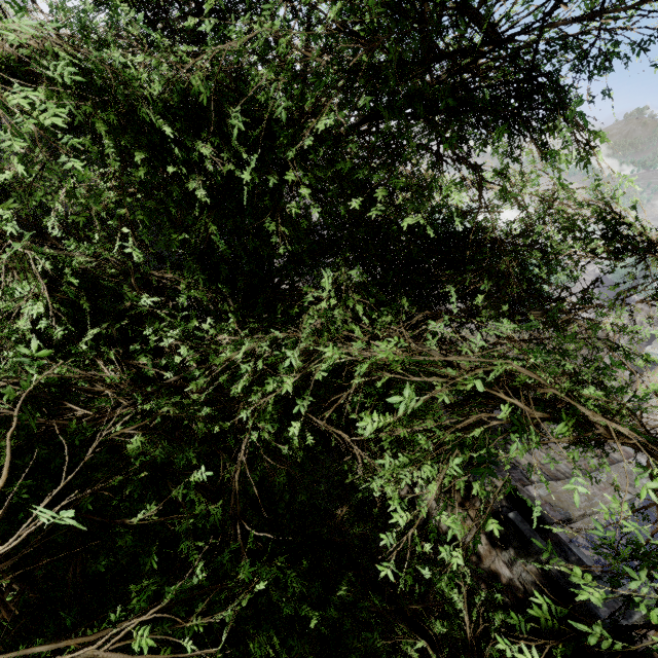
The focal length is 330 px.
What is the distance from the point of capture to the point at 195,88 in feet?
7.13

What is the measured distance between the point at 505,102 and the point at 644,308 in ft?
143

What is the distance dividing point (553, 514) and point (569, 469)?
3.93m

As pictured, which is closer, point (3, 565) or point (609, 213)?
point (3, 565)

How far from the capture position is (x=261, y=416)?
112 inches

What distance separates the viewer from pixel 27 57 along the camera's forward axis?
2363 millimetres

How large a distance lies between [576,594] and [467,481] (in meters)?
1.77

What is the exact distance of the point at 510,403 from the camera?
198cm

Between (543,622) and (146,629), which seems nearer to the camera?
(146,629)

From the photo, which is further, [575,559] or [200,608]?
[575,559]

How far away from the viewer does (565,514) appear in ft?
35.8

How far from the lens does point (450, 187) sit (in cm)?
202

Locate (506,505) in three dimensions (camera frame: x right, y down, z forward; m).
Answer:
(2.72, 2.71, 5.05)

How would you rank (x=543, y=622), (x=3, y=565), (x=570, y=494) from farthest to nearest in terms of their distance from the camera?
1. (x=570, y=494)
2. (x=543, y=622)
3. (x=3, y=565)

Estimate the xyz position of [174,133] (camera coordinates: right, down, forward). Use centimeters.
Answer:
(-110, -139, 233)

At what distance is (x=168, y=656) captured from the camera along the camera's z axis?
1.40 meters

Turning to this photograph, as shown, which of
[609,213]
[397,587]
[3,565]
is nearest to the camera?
[3,565]

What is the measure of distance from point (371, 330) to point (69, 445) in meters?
2.59

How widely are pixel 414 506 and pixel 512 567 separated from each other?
6.67 ft

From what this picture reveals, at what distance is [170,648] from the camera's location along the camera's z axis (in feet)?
4.91

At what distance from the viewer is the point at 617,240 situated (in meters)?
4.18

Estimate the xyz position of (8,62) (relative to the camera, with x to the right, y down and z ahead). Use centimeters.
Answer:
(-190, -158, 195)

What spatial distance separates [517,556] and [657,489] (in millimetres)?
3544
